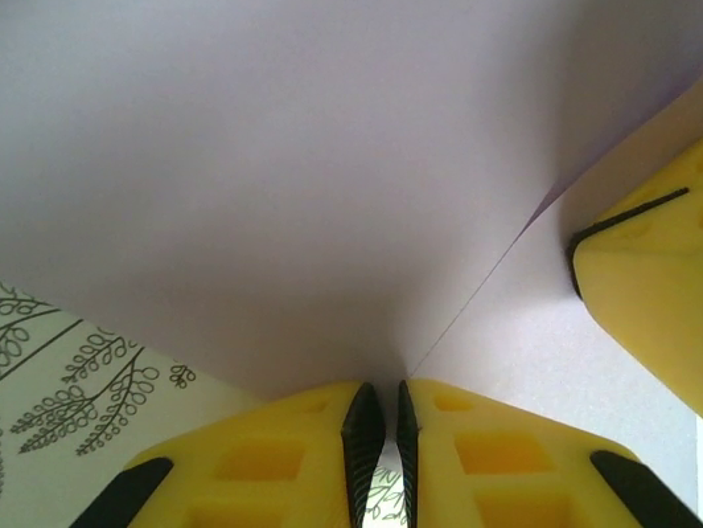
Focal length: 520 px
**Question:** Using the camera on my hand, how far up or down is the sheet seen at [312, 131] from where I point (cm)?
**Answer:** To line the gripper up with the sheet seen at [312, 131] in its own frame, it must move 4.8 cm up.

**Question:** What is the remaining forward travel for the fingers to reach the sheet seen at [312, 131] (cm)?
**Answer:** The fingertips would draw even with the sheet seen at [312, 131] after a forward move of 0.7 cm.

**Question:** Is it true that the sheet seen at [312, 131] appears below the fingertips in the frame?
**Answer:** No.

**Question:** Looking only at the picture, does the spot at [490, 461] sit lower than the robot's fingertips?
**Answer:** Yes.

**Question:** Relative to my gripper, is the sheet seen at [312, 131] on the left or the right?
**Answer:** Relative to the gripper, the sheet seen at [312, 131] is on the left.

